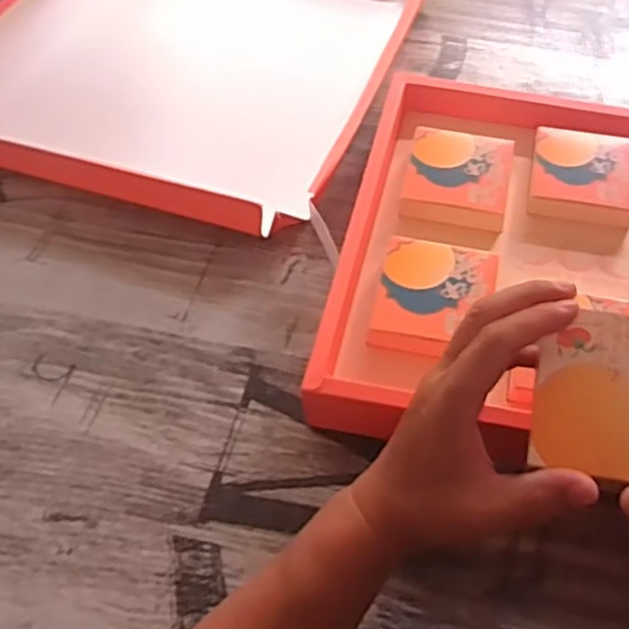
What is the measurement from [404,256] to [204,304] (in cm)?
16.8

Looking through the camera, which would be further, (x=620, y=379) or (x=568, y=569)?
(x=568, y=569)

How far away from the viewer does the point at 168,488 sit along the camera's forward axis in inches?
20.40

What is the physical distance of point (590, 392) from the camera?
353 millimetres

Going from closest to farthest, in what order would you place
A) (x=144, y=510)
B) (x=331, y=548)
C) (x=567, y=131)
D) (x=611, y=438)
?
(x=611, y=438) → (x=331, y=548) → (x=144, y=510) → (x=567, y=131)

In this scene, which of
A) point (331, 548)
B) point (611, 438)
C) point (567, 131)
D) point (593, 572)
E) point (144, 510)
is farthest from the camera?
point (567, 131)

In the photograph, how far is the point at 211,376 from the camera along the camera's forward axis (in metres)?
0.559

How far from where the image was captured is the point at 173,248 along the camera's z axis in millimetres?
626

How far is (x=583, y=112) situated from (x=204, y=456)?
430mm

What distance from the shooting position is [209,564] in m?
0.491

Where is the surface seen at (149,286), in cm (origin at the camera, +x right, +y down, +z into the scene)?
(-12.8, -2.6, 60.6)

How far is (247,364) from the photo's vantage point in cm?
56.0

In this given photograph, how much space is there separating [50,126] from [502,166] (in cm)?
43.2

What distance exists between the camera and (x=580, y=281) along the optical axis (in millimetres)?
534

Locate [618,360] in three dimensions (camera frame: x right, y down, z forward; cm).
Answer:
(15.8, 2.4, 35.5)

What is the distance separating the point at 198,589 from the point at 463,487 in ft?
0.674

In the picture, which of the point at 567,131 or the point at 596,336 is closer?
the point at 596,336

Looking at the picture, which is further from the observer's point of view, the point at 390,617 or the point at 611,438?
the point at 390,617

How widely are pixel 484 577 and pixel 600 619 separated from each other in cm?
7.5

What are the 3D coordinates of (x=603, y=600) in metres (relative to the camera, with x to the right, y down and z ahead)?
(0.184, 0.179, 0.450)

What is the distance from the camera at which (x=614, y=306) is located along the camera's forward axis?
19.54 inches

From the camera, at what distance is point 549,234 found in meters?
0.570

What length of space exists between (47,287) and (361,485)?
33.6cm
